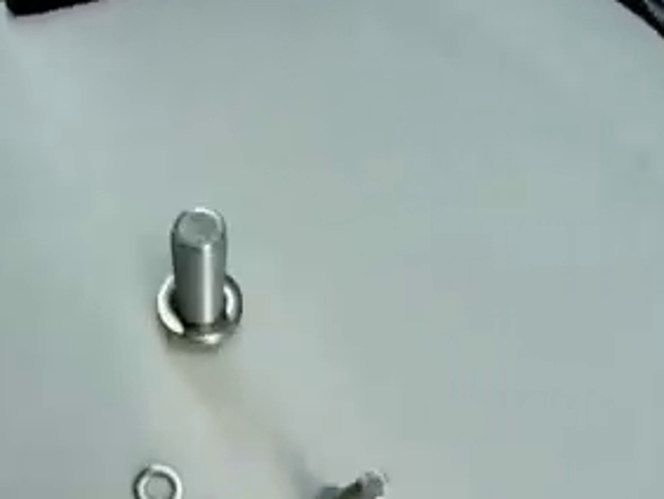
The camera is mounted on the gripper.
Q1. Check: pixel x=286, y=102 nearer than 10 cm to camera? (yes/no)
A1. No

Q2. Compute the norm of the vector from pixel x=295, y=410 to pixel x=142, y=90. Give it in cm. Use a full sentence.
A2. A straight line from pixel x=295, y=410 to pixel x=142, y=90 would be 23.7 cm long.

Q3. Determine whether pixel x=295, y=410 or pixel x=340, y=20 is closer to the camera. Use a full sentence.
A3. Between pixel x=295, y=410 and pixel x=340, y=20, the one more in the foreground is pixel x=295, y=410.

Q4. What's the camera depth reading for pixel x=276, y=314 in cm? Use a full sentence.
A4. In this image, the depth of pixel x=276, y=314 is roughly 22.5 cm.

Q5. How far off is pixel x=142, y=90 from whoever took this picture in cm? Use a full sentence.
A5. By my estimate, pixel x=142, y=90 is 31.1 cm from the camera.

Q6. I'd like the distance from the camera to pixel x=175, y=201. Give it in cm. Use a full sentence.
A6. The scene depth at pixel x=175, y=201 is 25.4 cm.

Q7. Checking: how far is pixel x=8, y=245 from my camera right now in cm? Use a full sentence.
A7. Pixel x=8, y=245 appears at a camera distance of 21.8 cm.

